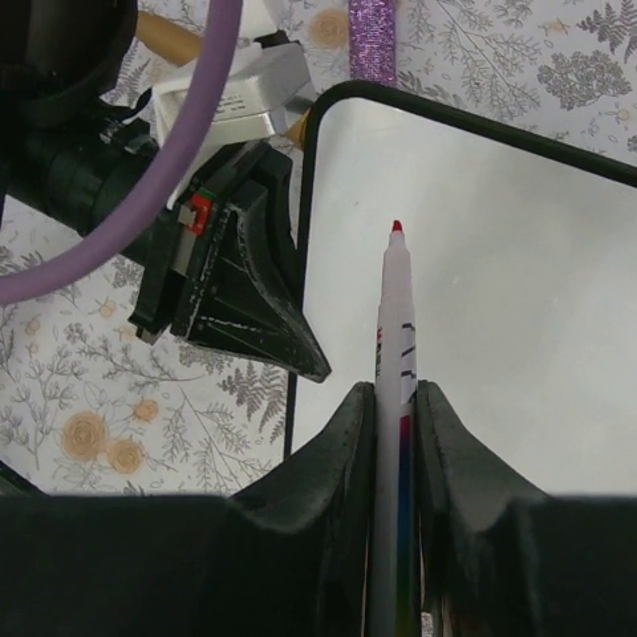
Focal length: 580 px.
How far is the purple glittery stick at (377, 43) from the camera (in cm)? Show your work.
Real size ~ 3.7 cm
Endpoints: (349, 43), (394, 43)
Size in the image = 394 - 349 = 45 px
Depth = focal length * real size / size in the image = 580 * 3.7 / 45 = 47.7 cm
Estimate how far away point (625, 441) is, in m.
0.268
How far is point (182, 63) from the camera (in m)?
0.489
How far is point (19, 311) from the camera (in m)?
0.488
